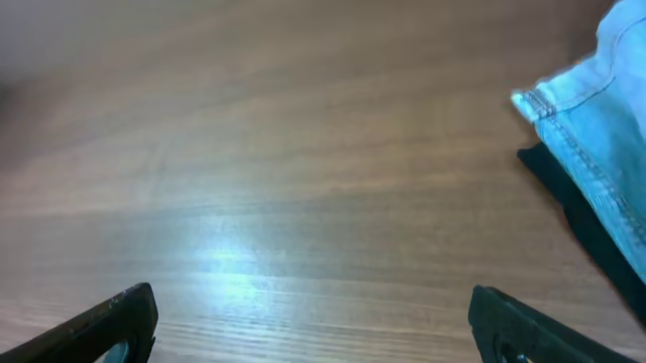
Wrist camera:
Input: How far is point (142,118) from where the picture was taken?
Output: 51.6 centimeters
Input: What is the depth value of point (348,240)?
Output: 29.6 centimeters
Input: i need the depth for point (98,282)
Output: 38.3 centimeters
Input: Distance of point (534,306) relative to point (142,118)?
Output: 55.1 centimeters
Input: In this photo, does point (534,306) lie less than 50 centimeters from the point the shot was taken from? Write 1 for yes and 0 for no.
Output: 1
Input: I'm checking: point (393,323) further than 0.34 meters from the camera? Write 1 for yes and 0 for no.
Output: 0
